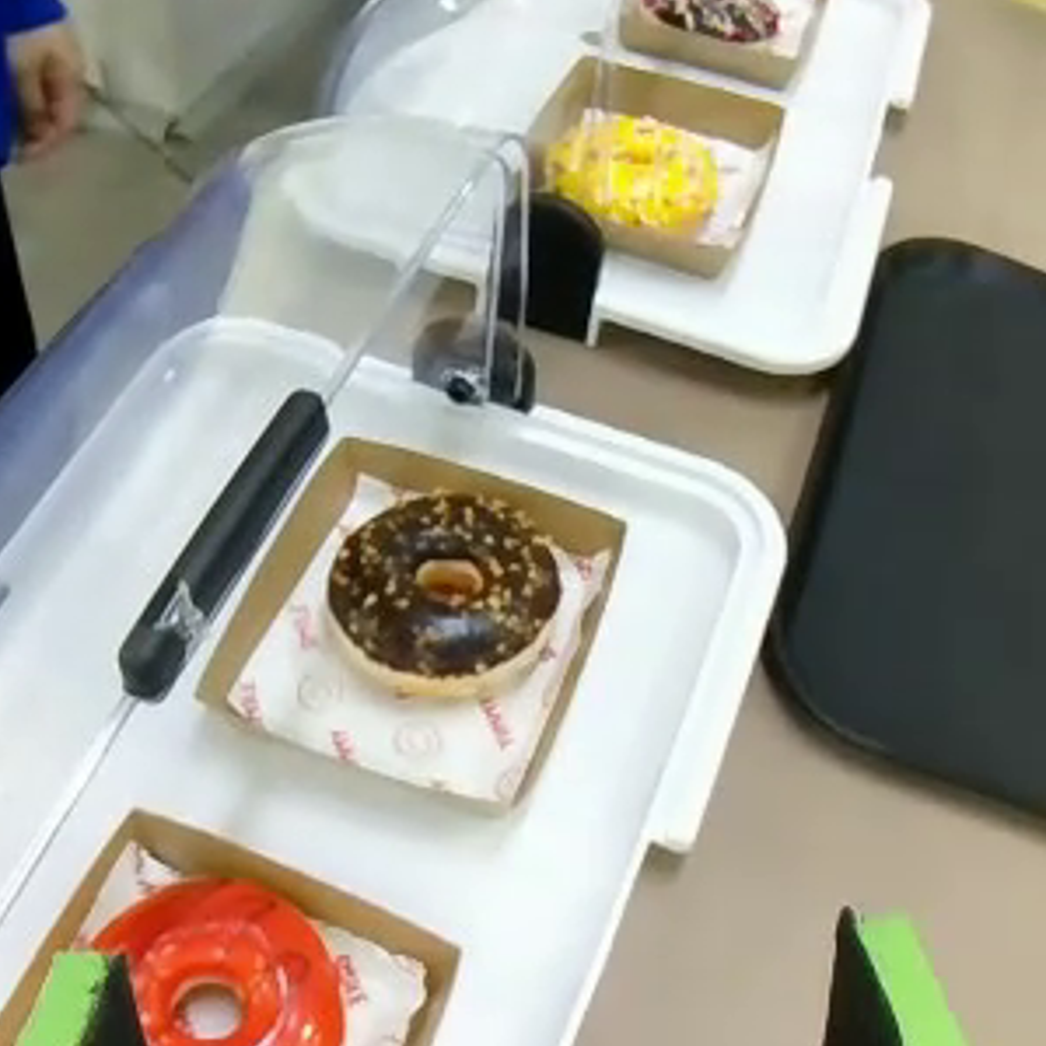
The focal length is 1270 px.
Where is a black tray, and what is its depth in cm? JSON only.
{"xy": [1037, 606], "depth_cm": 53.2}
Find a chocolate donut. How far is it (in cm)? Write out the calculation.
Location: (446, 582)
Endpoints: (330, 594), (557, 594)
Apparent size = 557 − 330 = 227 px
Physical size ≈ 9.0 cm
Distance from the camera = focal length × physical size / apparent size = 1270 × 9.0 / 227 = 50.4 cm
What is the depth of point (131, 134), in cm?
207.0
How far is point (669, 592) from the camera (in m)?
0.529
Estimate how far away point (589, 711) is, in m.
0.498
